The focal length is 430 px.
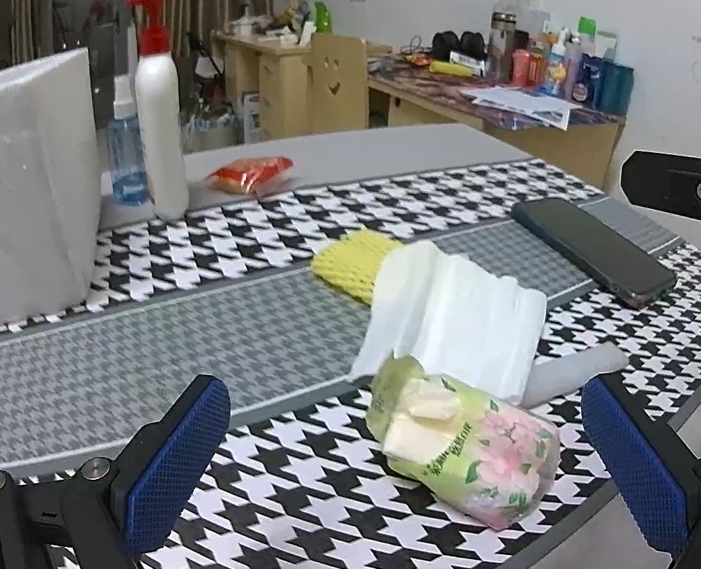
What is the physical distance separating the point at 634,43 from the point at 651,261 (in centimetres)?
94.7

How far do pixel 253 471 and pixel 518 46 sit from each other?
1.297 m

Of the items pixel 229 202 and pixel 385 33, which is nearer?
pixel 229 202

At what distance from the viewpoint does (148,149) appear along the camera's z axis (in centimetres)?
32.1

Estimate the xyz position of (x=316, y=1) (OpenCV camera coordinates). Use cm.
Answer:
(-28.5, -186.4, 238.0)

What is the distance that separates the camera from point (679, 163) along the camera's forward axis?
9.4cm

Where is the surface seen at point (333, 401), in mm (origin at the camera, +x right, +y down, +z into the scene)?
(-10, 61, 217)

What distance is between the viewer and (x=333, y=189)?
16.61 inches

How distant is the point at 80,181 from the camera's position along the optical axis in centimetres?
28.3

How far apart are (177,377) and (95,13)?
3948mm

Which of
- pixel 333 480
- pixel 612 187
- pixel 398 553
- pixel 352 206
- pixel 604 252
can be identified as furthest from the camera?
pixel 612 187

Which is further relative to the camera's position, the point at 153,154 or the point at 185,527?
the point at 153,154

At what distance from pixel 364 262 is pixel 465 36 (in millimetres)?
1246

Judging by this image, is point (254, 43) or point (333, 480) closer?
point (333, 480)

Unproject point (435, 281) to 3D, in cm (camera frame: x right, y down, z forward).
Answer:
(5.4, -0.2, 26.8)

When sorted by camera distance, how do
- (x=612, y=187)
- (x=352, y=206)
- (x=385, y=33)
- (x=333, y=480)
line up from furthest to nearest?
(x=385, y=33) → (x=612, y=187) → (x=352, y=206) → (x=333, y=480)

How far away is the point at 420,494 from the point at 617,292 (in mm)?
223

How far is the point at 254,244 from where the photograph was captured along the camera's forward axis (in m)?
0.335

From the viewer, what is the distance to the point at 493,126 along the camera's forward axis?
2.299 feet

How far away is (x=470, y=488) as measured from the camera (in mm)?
154

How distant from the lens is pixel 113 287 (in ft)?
0.931

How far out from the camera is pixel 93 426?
0.190 metres

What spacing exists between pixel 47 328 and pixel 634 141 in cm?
127.9
